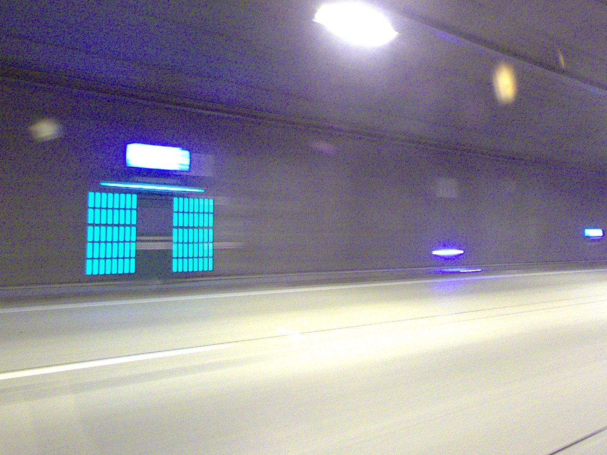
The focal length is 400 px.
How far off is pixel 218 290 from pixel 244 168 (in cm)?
351

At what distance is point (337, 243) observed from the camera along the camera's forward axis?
12207 mm

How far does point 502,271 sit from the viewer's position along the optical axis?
1333 cm

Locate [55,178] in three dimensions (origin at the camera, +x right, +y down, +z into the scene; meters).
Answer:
(-5.28, -1.01, 8.76)

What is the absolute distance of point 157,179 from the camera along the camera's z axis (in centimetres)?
975

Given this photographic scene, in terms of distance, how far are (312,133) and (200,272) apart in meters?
5.02

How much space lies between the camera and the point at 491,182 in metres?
15.7

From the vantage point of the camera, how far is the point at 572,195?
18.5m

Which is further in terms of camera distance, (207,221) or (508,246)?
(508,246)

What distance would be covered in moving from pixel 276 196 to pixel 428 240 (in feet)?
19.6

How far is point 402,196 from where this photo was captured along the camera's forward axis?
44.3 ft

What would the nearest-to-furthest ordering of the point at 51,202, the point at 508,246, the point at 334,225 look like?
the point at 51,202
the point at 334,225
the point at 508,246

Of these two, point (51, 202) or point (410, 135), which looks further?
point (410, 135)

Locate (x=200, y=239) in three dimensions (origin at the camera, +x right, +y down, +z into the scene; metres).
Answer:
(-2.57, 0.28, 10.19)

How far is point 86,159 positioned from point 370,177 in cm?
794

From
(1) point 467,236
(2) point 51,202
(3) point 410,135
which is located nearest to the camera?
(2) point 51,202

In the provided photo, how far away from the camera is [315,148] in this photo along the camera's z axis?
11.9 meters

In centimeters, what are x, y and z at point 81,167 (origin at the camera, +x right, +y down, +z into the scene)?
(-486, -126, 899)

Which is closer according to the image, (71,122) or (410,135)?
(71,122)

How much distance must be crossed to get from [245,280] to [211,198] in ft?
7.44

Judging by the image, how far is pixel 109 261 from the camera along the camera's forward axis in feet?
30.1

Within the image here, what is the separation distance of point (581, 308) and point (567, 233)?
12.9m

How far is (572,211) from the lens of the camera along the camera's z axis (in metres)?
18.4
